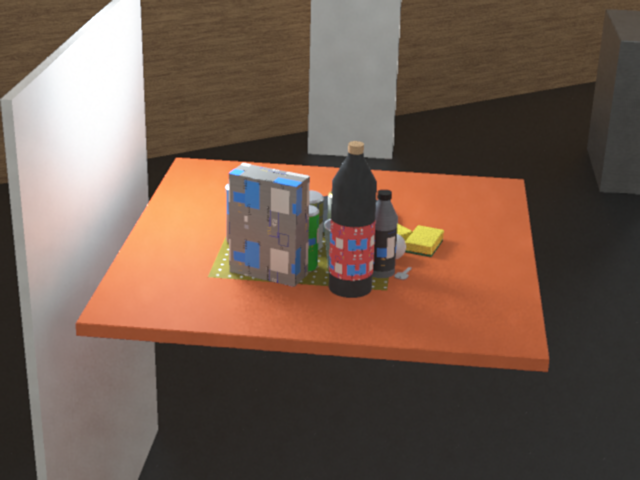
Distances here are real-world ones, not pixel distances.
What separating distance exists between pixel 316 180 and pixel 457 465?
3.120ft

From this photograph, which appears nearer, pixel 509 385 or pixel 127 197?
pixel 127 197

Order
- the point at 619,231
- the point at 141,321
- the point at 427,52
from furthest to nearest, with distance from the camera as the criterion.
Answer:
the point at 427,52
the point at 619,231
the point at 141,321

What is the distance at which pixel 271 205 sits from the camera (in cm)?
228.5

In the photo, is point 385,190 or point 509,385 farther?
point 509,385

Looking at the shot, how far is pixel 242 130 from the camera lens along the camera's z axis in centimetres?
549.4

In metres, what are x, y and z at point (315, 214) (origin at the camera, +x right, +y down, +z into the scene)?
(-0.009, -0.052, 2.347)

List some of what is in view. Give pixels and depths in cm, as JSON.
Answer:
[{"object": "bottle", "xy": [385, 236], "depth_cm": 234.3}, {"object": "box", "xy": [268, 224], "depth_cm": 230.6}]

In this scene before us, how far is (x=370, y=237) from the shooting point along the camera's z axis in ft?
7.42

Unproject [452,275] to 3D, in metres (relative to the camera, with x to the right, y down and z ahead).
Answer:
(0.276, 0.074, 2.404)

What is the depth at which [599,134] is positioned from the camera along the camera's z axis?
5183mm

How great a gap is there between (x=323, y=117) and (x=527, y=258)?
2.92m

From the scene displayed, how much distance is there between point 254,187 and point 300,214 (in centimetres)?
10.6

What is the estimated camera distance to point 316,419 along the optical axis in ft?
11.22

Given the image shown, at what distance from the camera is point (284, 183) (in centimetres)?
225.7

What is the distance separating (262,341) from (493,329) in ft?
1.45

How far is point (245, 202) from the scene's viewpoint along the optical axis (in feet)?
7.57

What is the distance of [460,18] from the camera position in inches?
232.01
